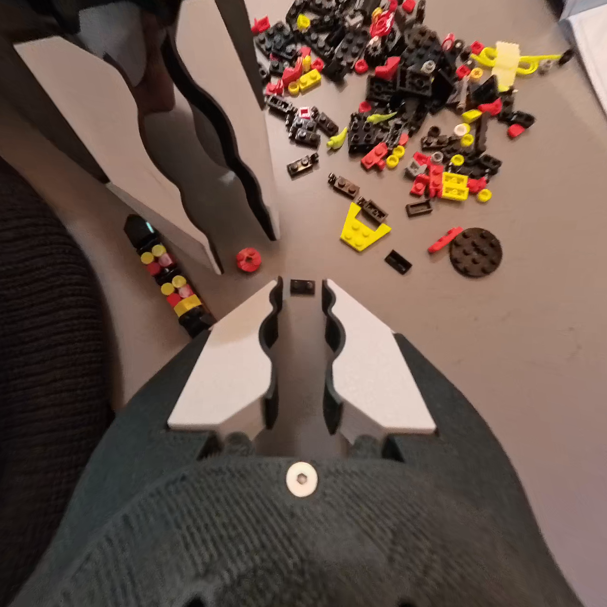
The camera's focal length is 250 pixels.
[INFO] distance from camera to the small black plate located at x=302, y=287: 6 in
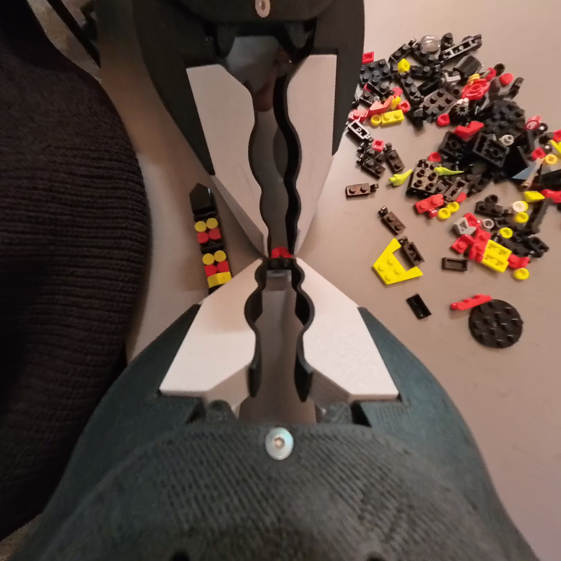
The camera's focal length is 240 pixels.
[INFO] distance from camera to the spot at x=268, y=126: 7 in
